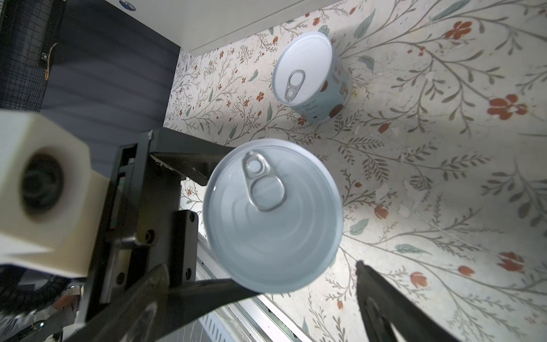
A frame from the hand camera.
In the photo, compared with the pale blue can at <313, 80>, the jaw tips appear lower.
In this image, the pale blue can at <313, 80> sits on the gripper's right.
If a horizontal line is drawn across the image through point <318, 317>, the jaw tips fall above it.
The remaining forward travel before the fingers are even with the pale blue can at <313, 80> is 15 cm.
